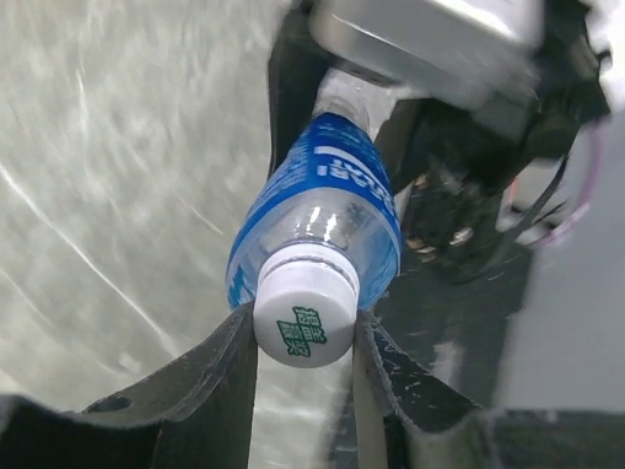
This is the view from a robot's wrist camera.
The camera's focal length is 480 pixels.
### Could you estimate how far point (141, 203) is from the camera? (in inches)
13 in.

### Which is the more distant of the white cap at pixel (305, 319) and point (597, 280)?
Point (597, 280).

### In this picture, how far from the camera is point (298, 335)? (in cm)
12 cm.

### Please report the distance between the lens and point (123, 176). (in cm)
34 cm.

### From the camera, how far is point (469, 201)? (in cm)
41 cm.

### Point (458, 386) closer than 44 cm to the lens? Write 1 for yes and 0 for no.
1

